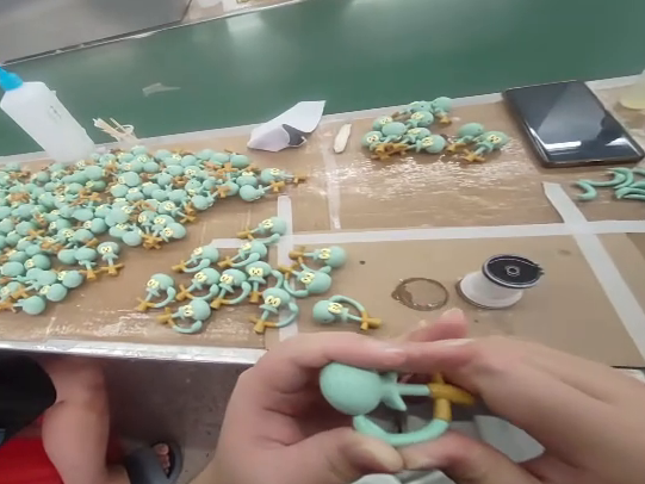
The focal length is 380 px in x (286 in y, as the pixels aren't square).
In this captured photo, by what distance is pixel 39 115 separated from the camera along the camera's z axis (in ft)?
1.37

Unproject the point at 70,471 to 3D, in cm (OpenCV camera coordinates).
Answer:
(-47.1, 58.3, 62.6)

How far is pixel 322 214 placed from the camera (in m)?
0.43

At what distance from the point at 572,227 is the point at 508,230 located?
47mm

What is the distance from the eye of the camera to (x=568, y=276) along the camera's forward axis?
1.247 ft

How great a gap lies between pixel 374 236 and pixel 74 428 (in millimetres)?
679

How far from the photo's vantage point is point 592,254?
393 millimetres

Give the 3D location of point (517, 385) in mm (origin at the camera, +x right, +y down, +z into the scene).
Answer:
(60, 63, 153)

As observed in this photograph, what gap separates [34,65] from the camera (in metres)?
0.90

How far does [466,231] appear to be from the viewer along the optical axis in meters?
0.41

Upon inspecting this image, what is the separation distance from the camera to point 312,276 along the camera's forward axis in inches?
14.03

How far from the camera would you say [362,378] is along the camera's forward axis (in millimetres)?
146

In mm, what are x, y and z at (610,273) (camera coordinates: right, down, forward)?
(213, 31, 383)

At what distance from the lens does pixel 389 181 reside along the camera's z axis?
46.1 centimetres
